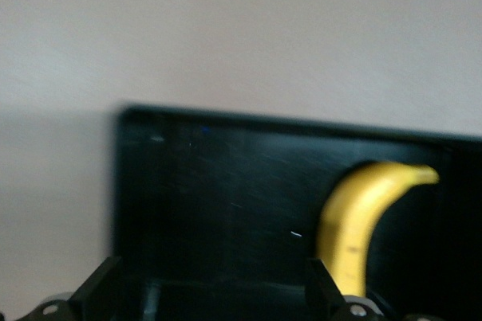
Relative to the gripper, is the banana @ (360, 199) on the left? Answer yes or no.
No.
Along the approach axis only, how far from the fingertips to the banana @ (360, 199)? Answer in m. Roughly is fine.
About 0.12 meters along the axis.
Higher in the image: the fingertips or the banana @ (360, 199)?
In the image, the banana @ (360, 199) appears higher than the fingertips.
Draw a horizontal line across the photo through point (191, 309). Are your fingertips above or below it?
In the photo, the fingertips are above point (191, 309).
